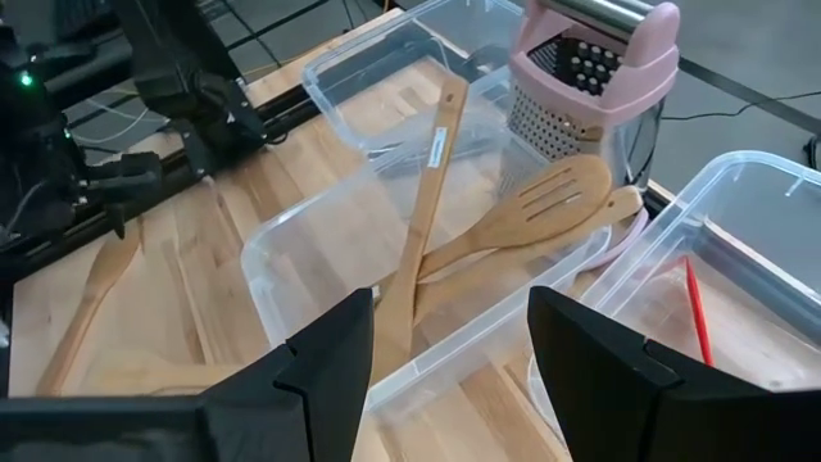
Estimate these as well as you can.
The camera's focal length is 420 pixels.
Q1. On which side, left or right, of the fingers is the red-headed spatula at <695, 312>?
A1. Right.

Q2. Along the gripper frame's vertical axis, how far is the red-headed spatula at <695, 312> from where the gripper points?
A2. Down: 14.3 cm.

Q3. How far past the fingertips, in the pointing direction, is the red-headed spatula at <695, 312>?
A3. ~22.6 cm.

